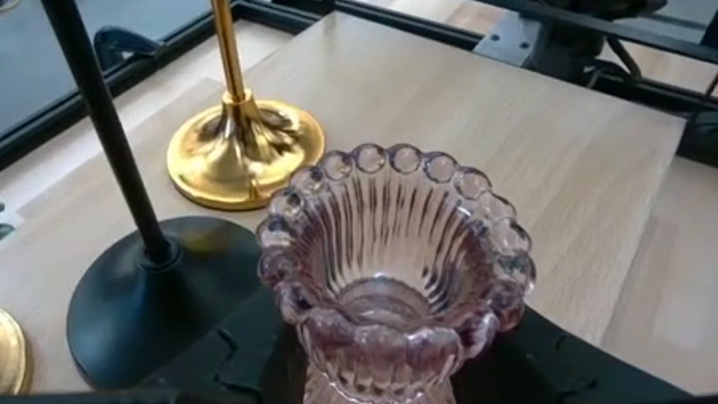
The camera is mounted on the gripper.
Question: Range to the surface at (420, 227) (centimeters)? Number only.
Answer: 8.9

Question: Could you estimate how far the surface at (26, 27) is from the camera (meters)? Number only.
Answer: 2.274

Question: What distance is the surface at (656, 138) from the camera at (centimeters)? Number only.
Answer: 23.3

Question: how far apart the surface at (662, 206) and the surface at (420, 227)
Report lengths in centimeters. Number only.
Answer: 38.6

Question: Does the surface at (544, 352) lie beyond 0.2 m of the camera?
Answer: no

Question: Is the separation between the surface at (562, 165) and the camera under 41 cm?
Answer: yes

